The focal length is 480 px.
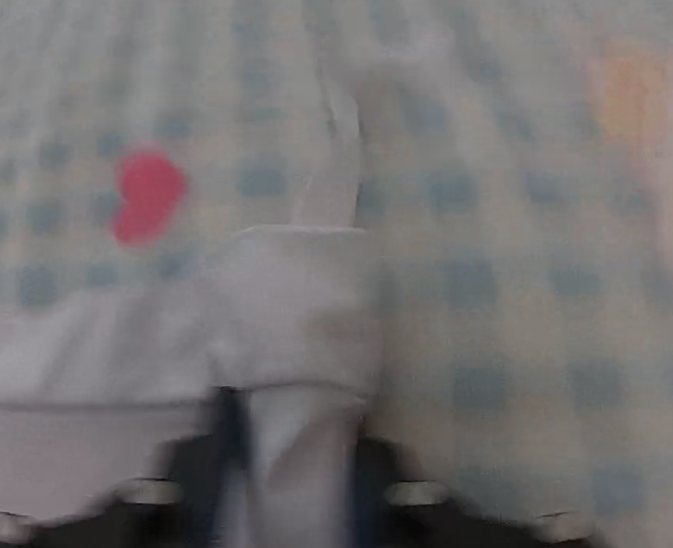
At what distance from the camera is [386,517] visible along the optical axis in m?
0.078

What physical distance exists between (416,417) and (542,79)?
0.127 m

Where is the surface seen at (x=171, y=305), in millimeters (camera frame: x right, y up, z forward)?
(-48, -9, 134)

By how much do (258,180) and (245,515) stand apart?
0.101m

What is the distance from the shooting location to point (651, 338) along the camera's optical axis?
116mm

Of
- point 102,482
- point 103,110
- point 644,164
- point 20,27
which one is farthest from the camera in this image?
point 20,27

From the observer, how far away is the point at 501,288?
0.421 feet

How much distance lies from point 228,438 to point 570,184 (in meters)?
0.125

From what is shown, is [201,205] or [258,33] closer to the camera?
[201,205]

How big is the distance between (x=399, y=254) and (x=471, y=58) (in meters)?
0.088

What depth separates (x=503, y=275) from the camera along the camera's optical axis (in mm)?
129

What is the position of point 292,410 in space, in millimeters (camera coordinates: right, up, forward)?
(-11, -34, 117)

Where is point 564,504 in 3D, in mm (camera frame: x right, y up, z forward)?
(60, -58, 103)

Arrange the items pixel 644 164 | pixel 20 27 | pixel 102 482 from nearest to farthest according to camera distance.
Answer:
pixel 102 482, pixel 644 164, pixel 20 27

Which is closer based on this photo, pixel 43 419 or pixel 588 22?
pixel 43 419

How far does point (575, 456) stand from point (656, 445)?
2.6cm

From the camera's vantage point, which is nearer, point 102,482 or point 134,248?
point 102,482

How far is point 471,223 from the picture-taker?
13.7 cm

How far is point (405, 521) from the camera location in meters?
0.077

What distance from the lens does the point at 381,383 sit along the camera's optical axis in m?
0.122

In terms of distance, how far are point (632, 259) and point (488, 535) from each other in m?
0.097

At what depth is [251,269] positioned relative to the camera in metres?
0.131

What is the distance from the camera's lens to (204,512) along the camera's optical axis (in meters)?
0.076
